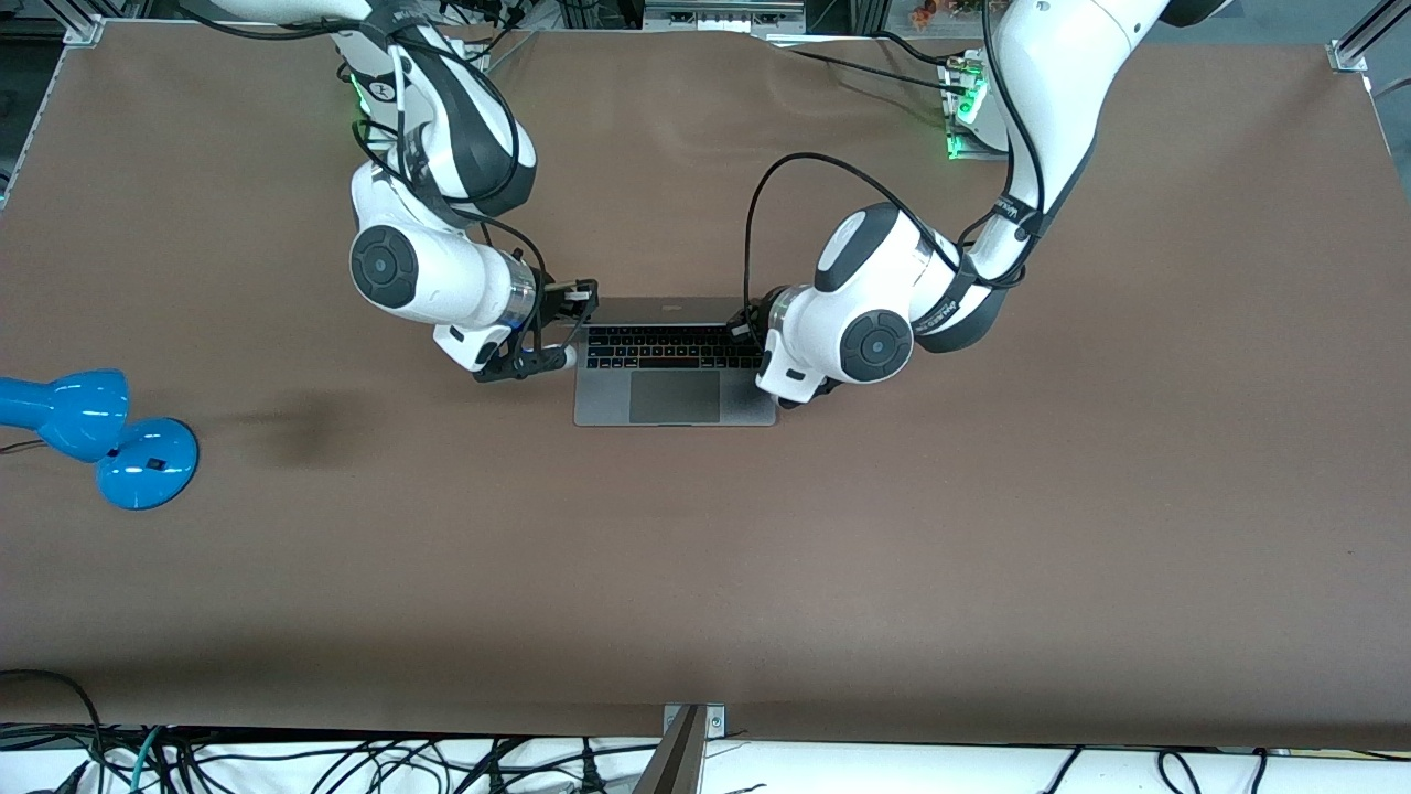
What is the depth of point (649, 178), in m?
1.222
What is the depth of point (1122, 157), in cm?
124.4
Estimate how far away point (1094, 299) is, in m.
1.160
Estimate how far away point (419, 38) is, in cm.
60.2
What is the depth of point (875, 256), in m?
0.659
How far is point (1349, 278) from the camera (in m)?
1.175
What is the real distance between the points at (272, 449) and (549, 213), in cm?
56.4
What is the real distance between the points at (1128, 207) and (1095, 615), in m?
0.682
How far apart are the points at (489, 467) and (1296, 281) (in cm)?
132.1
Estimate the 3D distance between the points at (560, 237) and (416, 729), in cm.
76.2
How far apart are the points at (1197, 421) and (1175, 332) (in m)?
0.147
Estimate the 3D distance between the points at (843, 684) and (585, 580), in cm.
38.3
